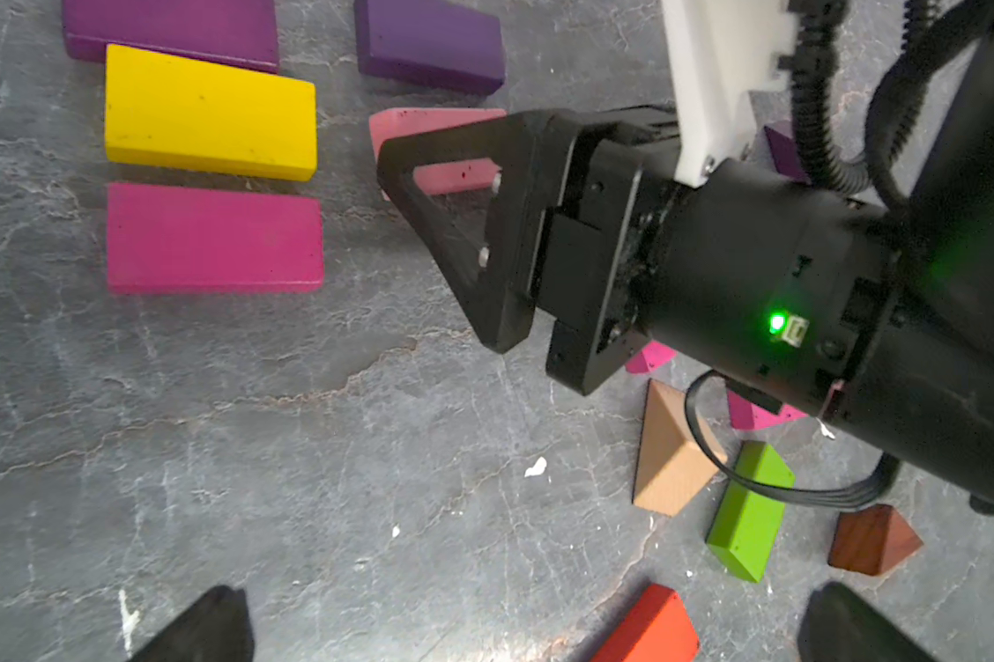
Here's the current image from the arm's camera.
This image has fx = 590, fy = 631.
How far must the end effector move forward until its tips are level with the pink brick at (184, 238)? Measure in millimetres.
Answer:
102 millimetres.
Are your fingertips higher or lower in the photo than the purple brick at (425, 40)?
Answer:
In the photo, the fingertips appear lower than the purple brick at (425, 40).
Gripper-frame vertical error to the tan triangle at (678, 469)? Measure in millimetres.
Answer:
In the gripper frame, the vertical correction needed to align with the tan triangle at (678, 469) is 108 millimetres down.
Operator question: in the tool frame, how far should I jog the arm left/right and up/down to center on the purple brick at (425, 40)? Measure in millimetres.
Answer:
Go 38 millimetres to the left and 60 millimetres up.
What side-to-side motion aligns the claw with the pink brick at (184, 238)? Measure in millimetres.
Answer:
102 millimetres to the left, approximately.
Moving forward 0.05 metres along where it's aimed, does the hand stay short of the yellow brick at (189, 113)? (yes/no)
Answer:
Yes
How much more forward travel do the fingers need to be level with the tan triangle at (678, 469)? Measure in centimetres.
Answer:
About 14.1 centimetres, forward only.
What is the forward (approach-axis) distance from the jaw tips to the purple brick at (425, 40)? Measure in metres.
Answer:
Close to 0.188 metres.
